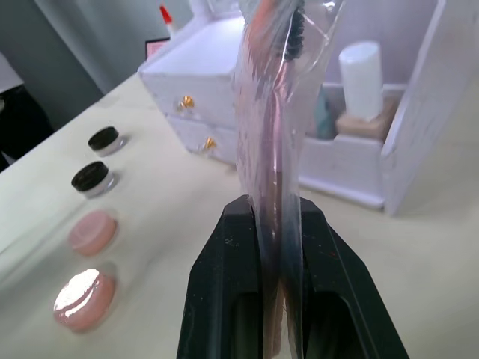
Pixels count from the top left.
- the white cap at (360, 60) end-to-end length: 5 cm
